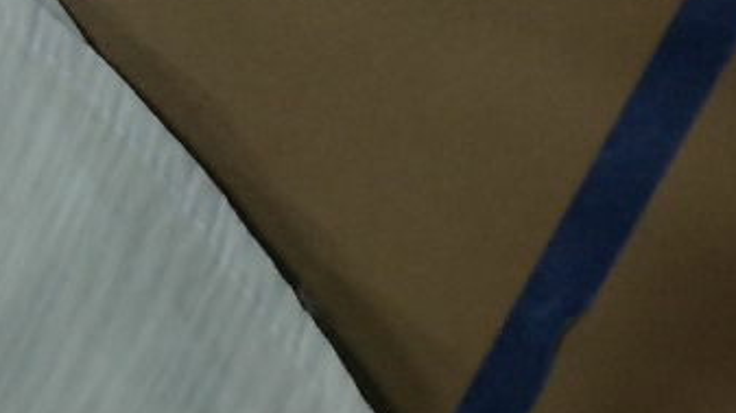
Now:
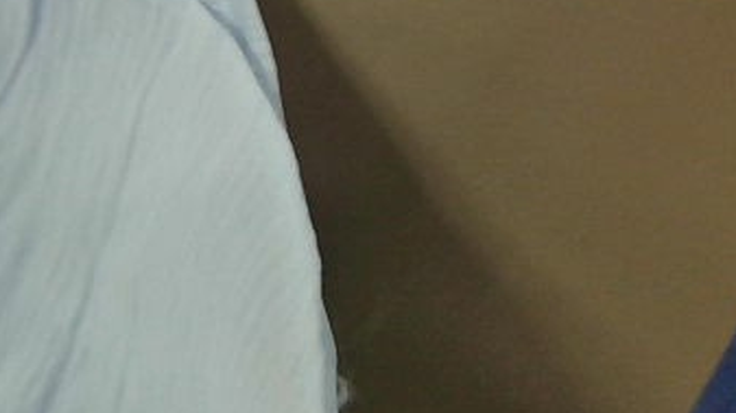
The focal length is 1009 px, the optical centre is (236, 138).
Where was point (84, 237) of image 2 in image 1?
out of view
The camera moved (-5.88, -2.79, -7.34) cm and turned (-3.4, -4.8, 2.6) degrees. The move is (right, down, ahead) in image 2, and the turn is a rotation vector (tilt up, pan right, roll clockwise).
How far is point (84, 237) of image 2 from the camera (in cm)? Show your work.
In image 1: out of view, so can't triangulate
Depth by eye ≈ 29.7 cm
